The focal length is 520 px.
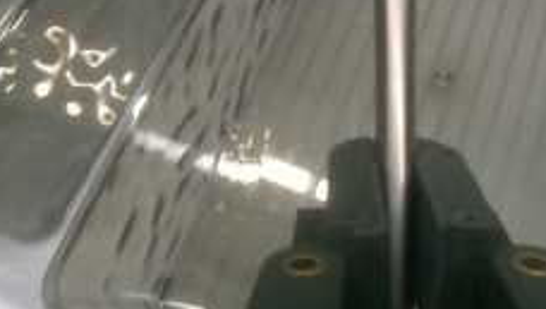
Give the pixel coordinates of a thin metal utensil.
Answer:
(396, 1)

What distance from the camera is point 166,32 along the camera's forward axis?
231 millimetres

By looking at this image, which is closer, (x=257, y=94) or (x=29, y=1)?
(x=29, y=1)

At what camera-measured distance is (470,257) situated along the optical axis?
71 mm

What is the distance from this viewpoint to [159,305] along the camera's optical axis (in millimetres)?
200

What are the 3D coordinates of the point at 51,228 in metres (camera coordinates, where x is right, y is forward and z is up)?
(-0.085, 0.217, -0.029)

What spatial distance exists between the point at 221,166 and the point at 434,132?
0.289ft

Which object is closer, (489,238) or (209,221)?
(489,238)

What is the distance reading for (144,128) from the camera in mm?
149

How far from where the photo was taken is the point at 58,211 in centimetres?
21.6

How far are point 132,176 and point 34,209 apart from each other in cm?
7.0

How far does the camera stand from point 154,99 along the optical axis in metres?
0.148

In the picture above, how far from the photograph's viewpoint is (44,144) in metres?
0.188

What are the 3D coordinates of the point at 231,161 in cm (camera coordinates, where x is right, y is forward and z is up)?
(-1.6, 21.5, -0.3)

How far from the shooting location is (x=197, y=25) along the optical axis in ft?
0.510

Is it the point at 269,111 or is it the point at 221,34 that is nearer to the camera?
the point at 221,34

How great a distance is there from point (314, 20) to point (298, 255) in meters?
0.174

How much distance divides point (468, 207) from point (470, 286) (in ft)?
0.038
